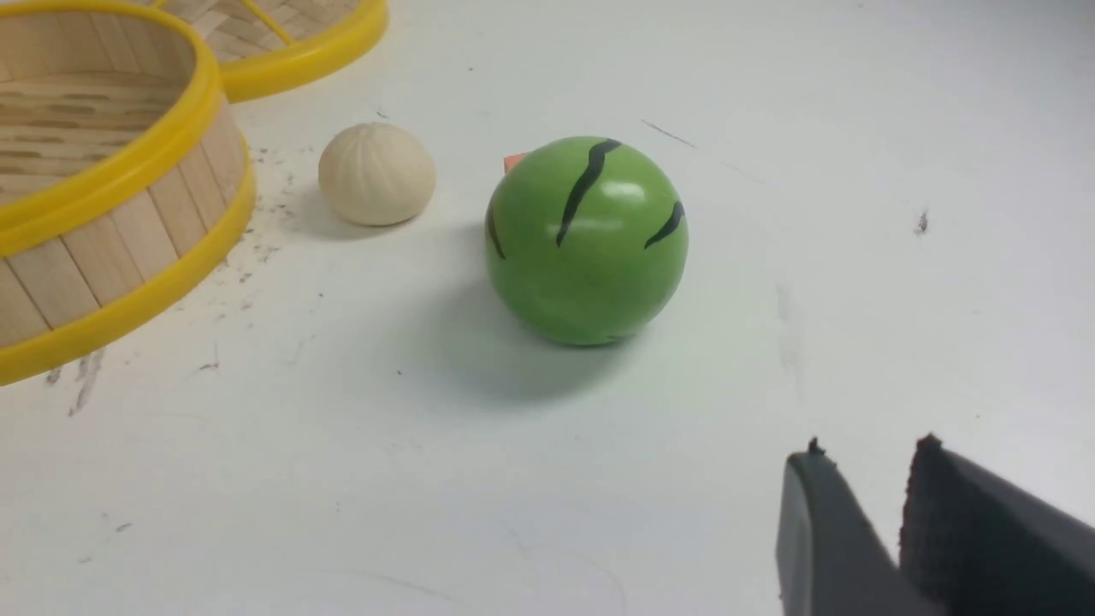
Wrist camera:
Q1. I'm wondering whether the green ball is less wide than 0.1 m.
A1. yep

